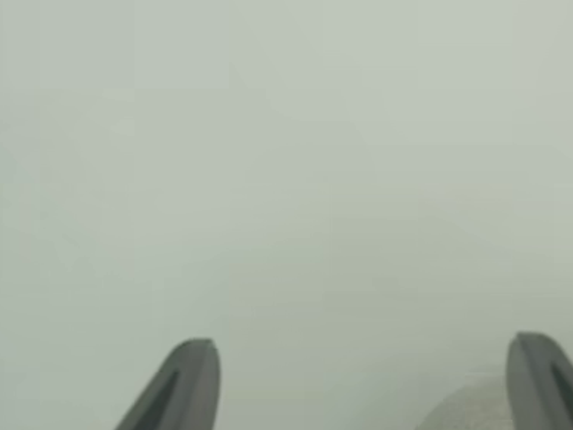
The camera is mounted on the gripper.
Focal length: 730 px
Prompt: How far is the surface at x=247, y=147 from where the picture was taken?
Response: It's roughly 644 mm from the lens.

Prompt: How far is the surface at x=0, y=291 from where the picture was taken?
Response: It's roughly 711 mm from the lens.

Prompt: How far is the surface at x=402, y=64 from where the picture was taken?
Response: It's roughly 608 mm from the lens.

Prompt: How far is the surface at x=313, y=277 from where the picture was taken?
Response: It's roughly 679 mm from the lens.

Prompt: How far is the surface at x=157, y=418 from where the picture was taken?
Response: It's roughly 94 mm from the lens.

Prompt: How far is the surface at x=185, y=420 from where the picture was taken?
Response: It's roughly 93 mm from the lens.

